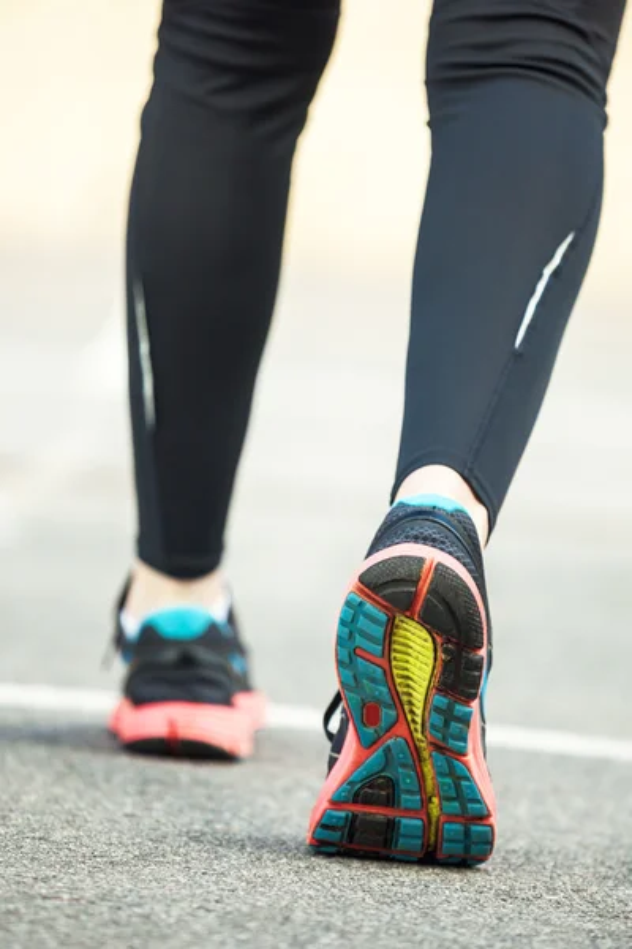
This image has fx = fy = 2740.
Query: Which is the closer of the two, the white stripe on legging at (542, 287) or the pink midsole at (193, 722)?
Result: The white stripe on legging
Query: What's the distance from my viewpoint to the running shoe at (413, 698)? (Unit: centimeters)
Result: 141 centimeters
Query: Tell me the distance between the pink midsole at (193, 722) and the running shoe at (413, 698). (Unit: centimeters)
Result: 45 centimeters
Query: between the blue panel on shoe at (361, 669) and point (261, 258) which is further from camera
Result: Point (261, 258)
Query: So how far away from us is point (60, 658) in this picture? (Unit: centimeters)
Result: 234 centimeters
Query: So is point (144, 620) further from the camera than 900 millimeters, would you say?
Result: Yes
